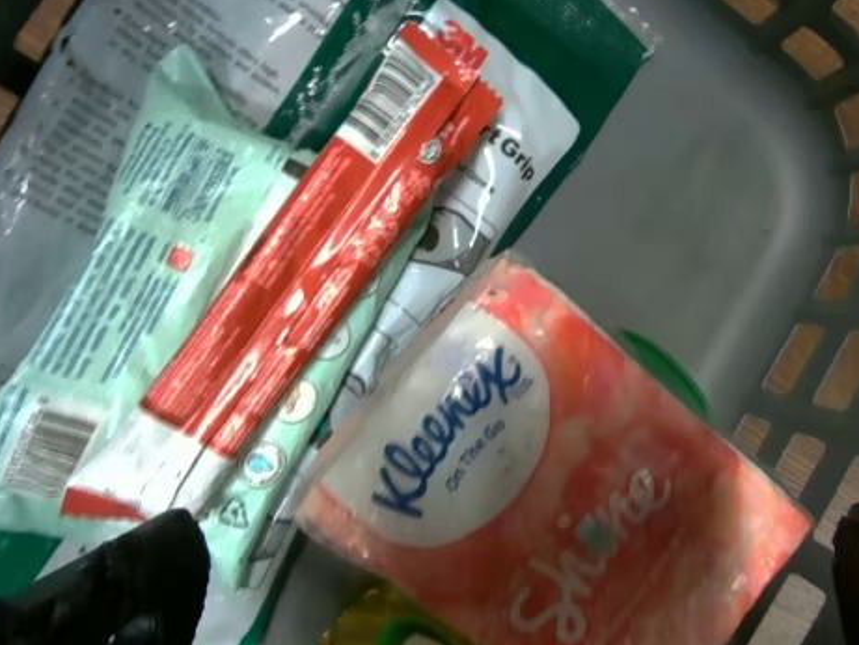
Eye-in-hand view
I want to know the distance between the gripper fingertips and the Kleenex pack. 1.1 cm
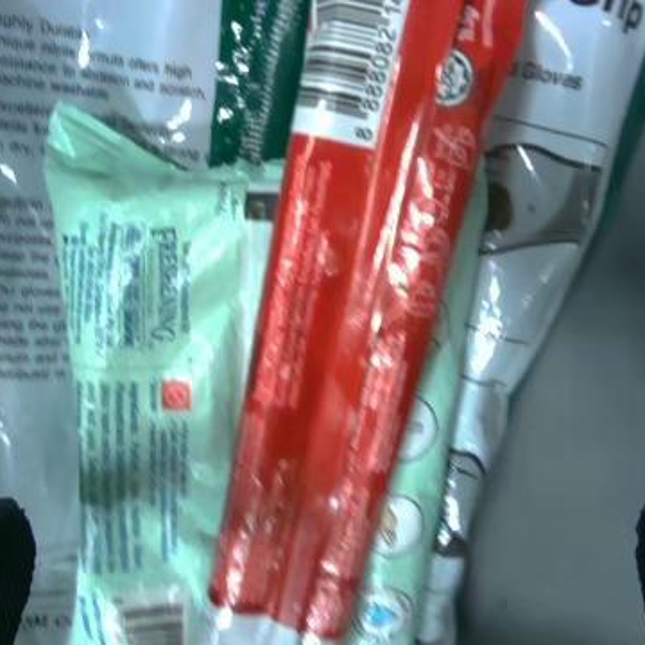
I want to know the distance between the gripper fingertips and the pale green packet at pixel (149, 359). 4.2 cm
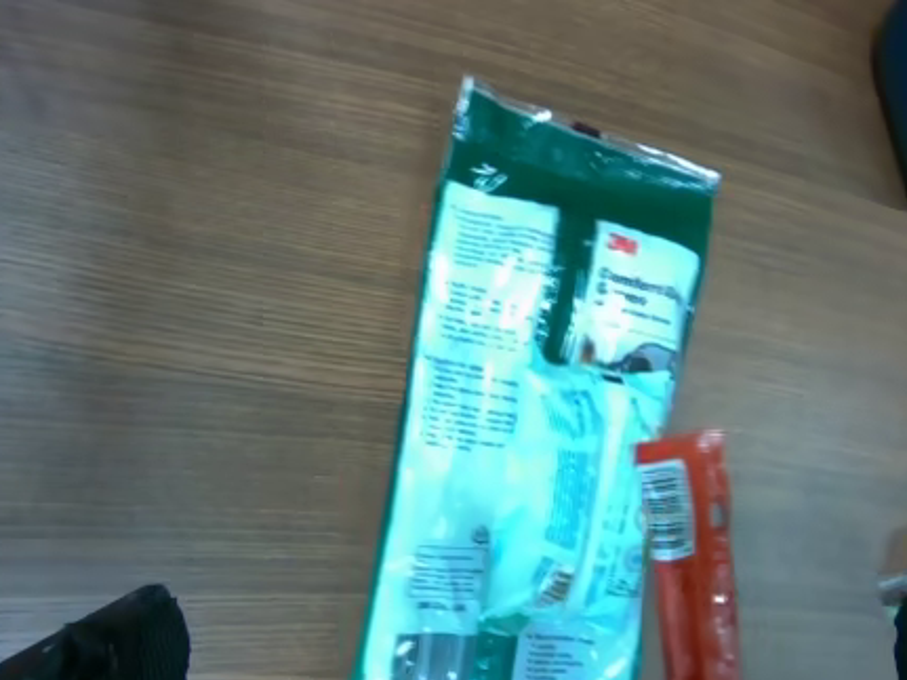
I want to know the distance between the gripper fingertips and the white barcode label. 14.5 cm
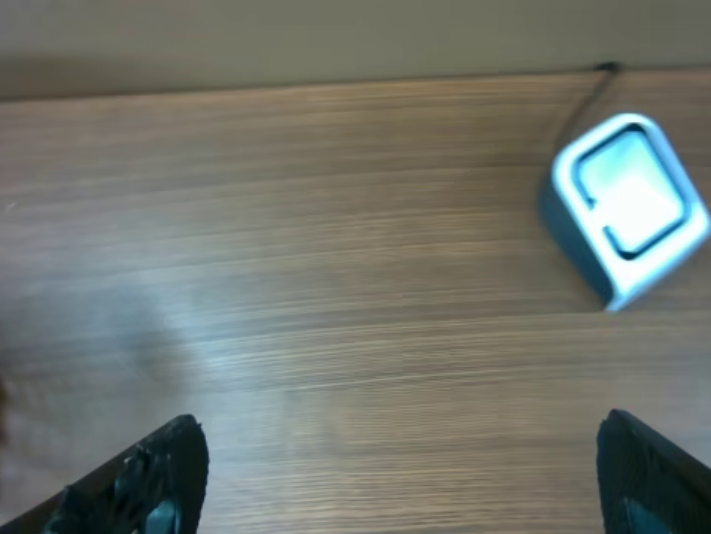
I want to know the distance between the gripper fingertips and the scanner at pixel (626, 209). 30.0 cm
